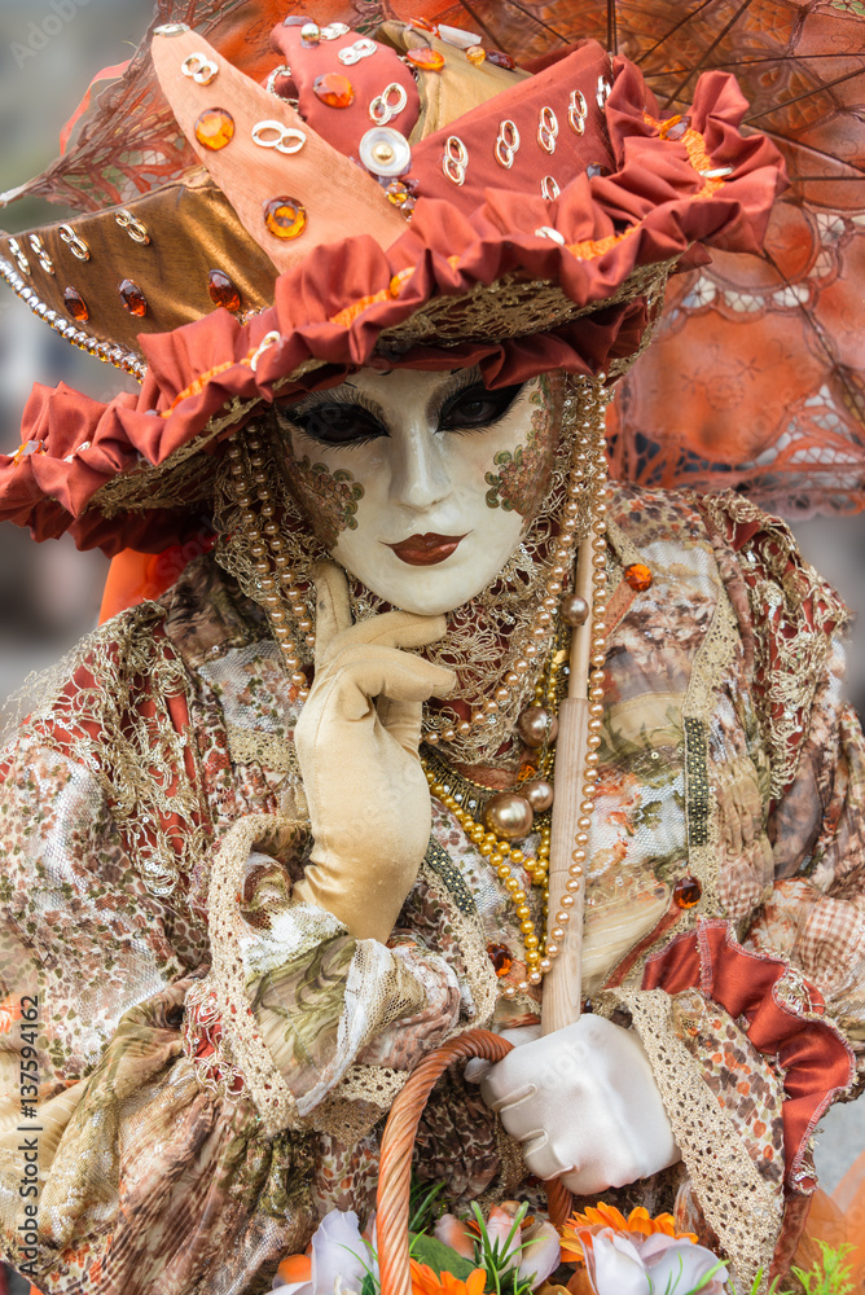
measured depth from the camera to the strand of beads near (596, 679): 116cm
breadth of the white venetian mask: 15cm
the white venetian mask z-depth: 101cm
